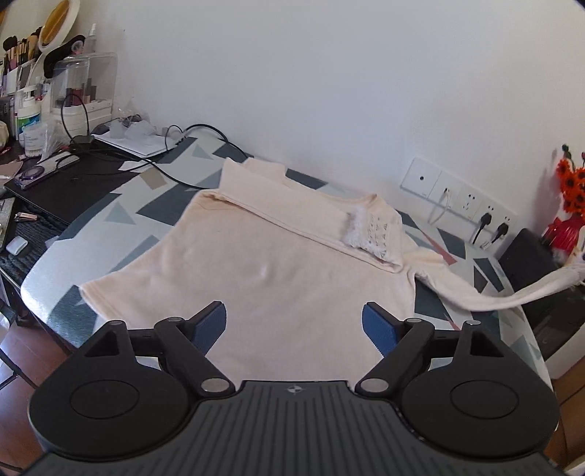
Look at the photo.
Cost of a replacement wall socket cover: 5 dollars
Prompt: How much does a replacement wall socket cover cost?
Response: 5 dollars

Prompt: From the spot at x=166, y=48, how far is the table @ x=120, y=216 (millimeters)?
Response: About 507 mm

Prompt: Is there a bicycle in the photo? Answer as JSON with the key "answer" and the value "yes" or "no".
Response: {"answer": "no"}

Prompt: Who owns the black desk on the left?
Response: I can't tell from the photo who owns it.

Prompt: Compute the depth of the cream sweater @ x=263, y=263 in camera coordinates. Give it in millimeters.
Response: About 376 mm

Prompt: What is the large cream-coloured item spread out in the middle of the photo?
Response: A long-sleeved top

